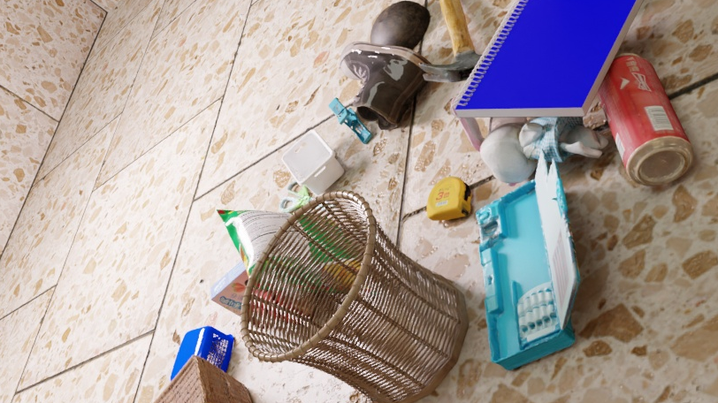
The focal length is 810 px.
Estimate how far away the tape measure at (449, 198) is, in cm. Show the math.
Endpoints: (427, 198), (472, 198)
Actual size ~ 6.1 cm
Apparent size = 472 - 427 = 45 px
Distance = focal length * actual size / apparent size = 810 * 6.1 / 45 = 109.8 cm
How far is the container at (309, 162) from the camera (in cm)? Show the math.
Endpoints: (294, 144), (332, 184)
Actual size ~ 9.7 cm
Apparent size = sqrt((332 - 294)**2 + (184 - 144)**2) = 55 px
Distance = focal length * actual size / apparent size = 810 * 9.7 / 55 = 142.9 cm
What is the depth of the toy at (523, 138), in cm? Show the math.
Endpoints: (475, 147), (606, 147)
Actual size ~ 16.2 cm
Apparent size = 606 - 475 = 131 px
Distance = focal length * actual size / apparent size = 810 * 16.2 / 131 = 100.2 cm
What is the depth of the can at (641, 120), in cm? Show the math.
Endpoints: (614, 59), (674, 182)
Actual size ~ 15.1 cm
Apparent size = sqrt((674 - 614)**2 + (182 - 59)**2) = 137 px
Distance = focal length * actual size / apparent size = 810 * 15.1 / 137 = 89.3 cm
